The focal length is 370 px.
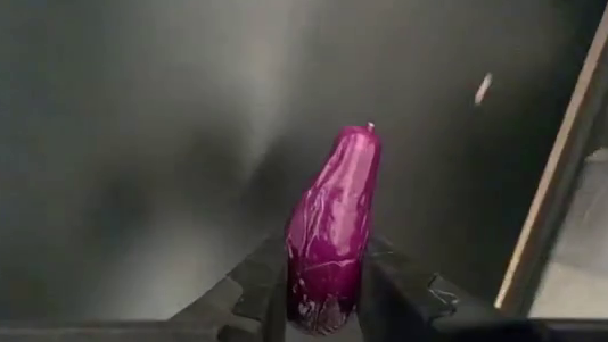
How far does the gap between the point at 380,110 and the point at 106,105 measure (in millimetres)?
113

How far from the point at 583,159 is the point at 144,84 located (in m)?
0.214

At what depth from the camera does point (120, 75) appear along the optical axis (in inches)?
5.40

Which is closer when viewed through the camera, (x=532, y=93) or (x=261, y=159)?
(x=261, y=159)

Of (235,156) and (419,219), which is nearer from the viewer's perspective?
(235,156)

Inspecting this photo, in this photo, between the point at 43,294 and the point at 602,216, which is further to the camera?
the point at 602,216

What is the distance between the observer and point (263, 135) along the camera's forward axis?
0.154m

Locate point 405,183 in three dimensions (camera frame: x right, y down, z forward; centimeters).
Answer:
(4.7, 0.6, 17.3)

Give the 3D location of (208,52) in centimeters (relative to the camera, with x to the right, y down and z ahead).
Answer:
(-3.8, -4.7, 14.4)

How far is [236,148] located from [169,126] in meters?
0.028

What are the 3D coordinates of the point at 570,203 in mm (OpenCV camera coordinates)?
(139, 17, 196)

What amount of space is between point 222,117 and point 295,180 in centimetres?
4.0

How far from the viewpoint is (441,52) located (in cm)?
17.0

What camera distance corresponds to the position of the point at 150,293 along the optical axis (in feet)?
0.492

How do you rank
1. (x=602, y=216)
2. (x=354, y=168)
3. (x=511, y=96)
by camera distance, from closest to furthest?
(x=354, y=168) < (x=511, y=96) < (x=602, y=216)

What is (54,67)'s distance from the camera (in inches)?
5.16

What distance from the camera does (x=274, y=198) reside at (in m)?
0.158

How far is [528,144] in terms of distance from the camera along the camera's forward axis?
18.7 cm

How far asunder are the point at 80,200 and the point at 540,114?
21.3 centimetres

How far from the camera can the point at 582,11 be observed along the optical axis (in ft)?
0.612

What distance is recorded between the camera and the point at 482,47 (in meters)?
0.174

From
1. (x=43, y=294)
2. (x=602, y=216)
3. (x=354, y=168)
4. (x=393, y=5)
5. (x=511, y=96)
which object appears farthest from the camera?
(x=602, y=216)

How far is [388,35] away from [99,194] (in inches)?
5.39
